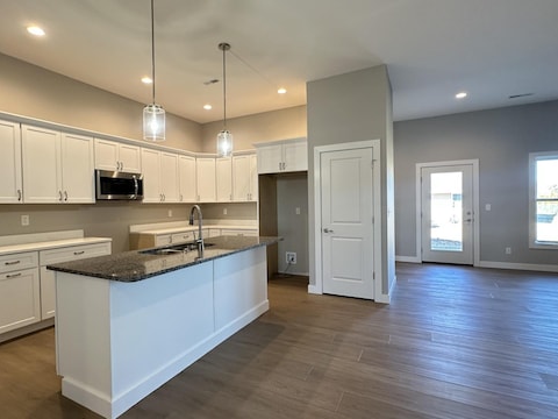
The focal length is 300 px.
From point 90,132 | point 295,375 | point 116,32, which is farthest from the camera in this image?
point 90,132

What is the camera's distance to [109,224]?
4435 mm

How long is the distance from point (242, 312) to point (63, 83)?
384 cm

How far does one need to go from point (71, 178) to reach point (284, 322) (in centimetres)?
318

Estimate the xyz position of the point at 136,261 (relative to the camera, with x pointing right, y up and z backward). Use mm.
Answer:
(-1076, -390, -2207)

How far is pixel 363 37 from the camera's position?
3361 mm

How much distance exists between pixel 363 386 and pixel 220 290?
1444 mm

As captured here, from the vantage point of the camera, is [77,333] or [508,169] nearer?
[77,333]

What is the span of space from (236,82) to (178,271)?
3.12 m

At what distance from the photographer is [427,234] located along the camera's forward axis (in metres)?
6.80

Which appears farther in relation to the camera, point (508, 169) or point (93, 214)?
point (508, 169)

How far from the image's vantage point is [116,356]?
73.7 inches

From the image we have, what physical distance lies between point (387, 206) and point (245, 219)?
2.78 m

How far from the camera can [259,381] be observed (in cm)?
230

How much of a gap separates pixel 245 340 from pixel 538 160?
6.45 meters

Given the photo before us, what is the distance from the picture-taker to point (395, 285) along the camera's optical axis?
16.3 feet

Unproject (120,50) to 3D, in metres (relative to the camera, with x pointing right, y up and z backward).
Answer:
(-1.83, 1.82, -3.36)

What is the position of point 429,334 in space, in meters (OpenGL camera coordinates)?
(1.51, -1.27, -3.17)

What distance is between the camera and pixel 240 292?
3.23 meters

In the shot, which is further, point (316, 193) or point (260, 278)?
point (316, 193)

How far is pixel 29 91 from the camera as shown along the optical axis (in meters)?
3.53

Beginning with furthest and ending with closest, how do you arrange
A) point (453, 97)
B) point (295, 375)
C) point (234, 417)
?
1. point (453, 97)
2. point (295, 375)
3. point (234, 417)

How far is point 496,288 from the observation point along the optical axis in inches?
191
